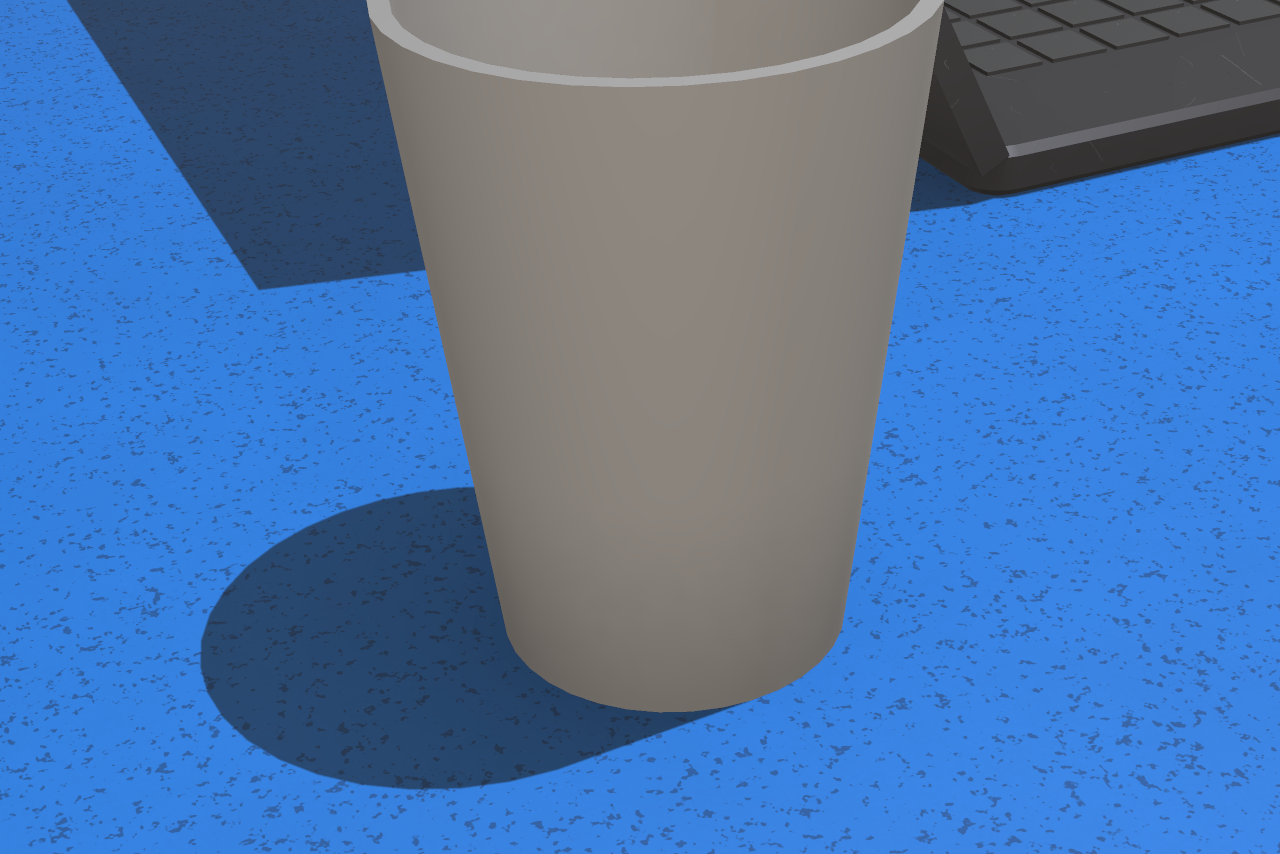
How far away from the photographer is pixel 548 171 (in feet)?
0.82

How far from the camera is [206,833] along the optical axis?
283 mm

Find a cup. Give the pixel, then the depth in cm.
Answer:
(664, 312), 26.0 cm

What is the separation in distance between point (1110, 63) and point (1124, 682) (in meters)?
0.24

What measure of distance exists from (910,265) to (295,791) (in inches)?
7.81

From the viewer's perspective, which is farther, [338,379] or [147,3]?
[147,3]

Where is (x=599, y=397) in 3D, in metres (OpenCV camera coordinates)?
(-0.005, -0.004, 0.270)

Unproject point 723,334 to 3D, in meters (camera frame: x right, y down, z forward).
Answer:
(0.011, -0.012, 0.263)

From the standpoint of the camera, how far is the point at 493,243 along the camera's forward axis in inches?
10.34

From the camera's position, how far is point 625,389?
26.8 centimetres

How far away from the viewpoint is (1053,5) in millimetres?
536

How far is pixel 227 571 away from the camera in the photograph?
1.115 ft

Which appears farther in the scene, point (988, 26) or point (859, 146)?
point (988, 26)

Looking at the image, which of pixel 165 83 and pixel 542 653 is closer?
pixel 542 653

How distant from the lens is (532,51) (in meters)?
0.31

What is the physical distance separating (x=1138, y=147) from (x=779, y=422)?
22.7 cm

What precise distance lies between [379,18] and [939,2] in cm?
7.3

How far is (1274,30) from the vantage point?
0.52 m
